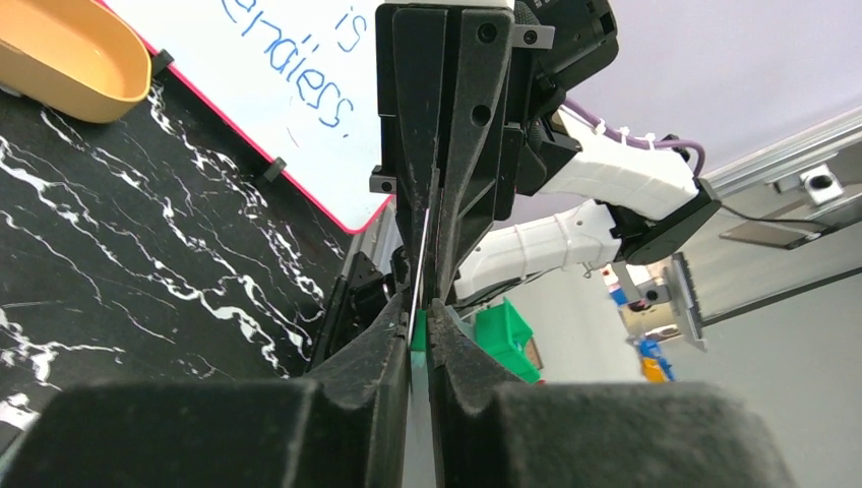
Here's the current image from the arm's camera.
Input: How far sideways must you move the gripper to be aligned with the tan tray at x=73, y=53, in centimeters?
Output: left 29.8 centimeters
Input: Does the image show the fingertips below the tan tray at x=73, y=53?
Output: yes
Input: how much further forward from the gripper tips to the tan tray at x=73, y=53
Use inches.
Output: 11.2 inches
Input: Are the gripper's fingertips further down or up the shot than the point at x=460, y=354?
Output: up
